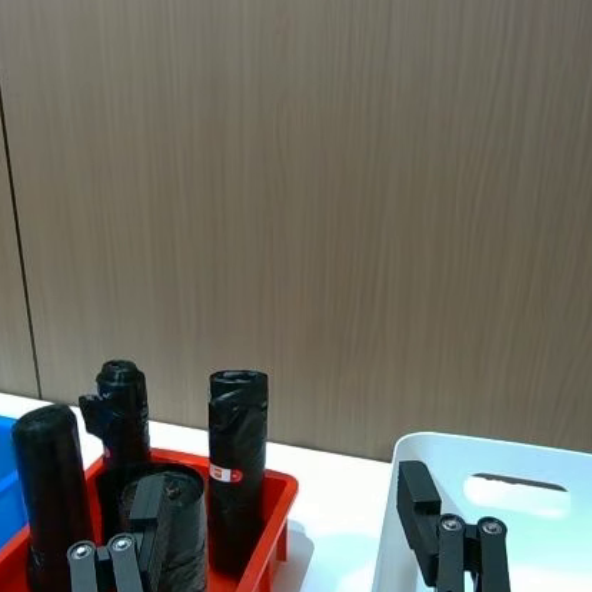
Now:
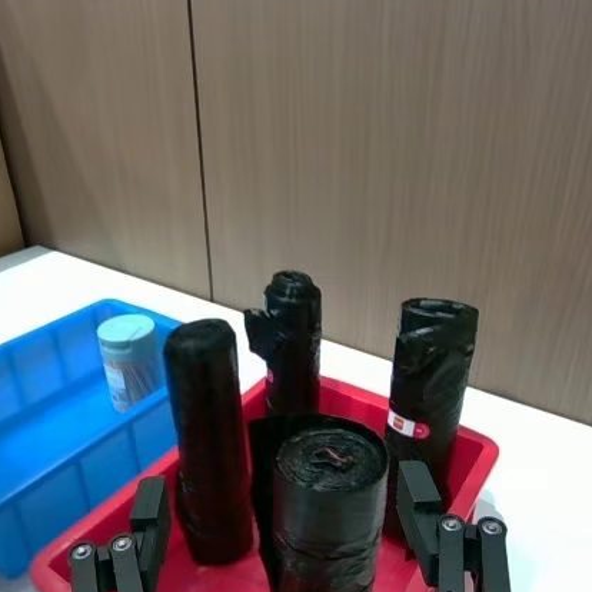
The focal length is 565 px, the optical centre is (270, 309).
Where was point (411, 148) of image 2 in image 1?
[208, 251]
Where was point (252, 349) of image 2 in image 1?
[89, 431]
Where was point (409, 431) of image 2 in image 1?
[227, 477]
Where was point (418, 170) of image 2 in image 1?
[216, 268]
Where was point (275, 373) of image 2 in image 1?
[111, 449]
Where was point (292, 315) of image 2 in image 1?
[122, 396]
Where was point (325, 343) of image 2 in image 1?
[151, 422]
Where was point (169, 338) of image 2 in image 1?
[16, 423]
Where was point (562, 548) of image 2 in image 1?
[356, 553]
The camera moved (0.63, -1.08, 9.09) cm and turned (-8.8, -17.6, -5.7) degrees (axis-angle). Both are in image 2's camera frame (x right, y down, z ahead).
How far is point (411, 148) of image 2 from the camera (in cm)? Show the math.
In image 1: (208, 251)
Lens distortion: small
With the camera's turn undone = (208, 251) rotated by (8.8, 17.6, 5.7) degrees = (395, 162)
Shift in x = 395 - 411 = -16 px
Pixels from centre = 395 - 270 = 125 px
Depth = (focal length * move right - pixels from centre * move ahead) / shift = (565 * 0.63 - 125 * 9.09) / (-16) = (355.95 - 1136.25) / (-16) = -780.3 / (-16) = 48.8 cm
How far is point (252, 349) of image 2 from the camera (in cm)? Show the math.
In image 1: (89, 431)
Lens distortion: small
With the camera's turn undone = (89, 431) rotated by (8.8, 17.6, 5.7) degrees = (264, 329)
Shift in y = 329 - 349 = -20 px
Pixels from centre = 329 - 309 = 20 px
Depth = (focal length * move down - pixels from centre * move ahead) / shift = (565 * (-1.08) - 20 * 9.09) / (-20) = (-610.2 - 181.8) / (-20) = -792 / (-20) = 39.6 cm
